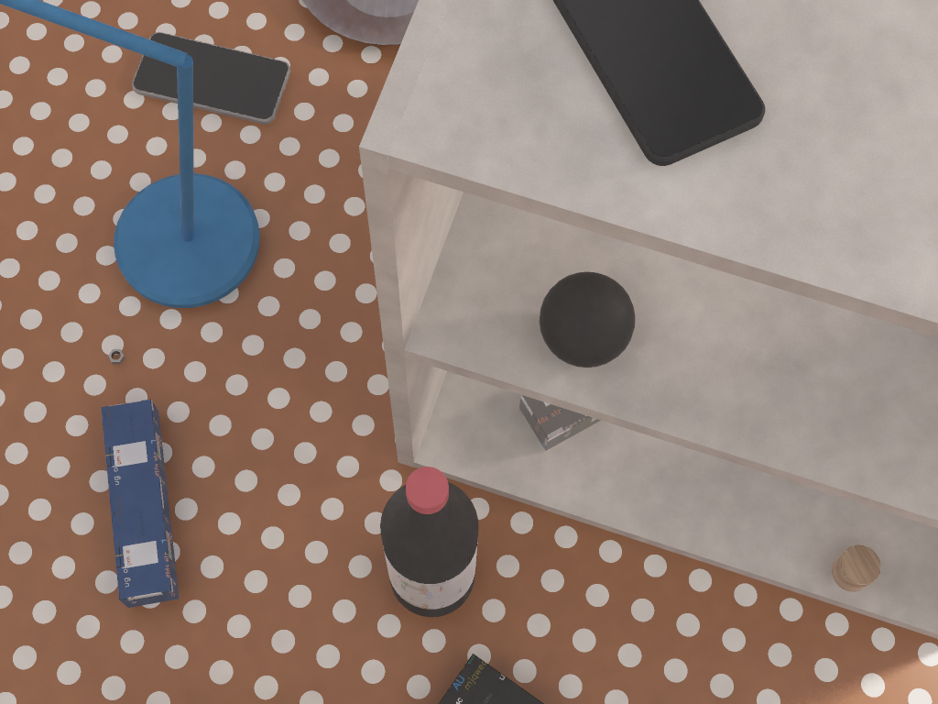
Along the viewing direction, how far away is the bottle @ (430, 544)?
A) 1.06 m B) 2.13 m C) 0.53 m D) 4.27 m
A
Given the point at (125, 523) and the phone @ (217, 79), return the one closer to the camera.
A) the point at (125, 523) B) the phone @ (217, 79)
A
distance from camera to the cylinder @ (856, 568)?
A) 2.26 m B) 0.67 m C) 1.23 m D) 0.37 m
C
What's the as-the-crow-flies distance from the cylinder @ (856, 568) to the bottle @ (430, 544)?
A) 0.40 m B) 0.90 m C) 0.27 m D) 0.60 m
A
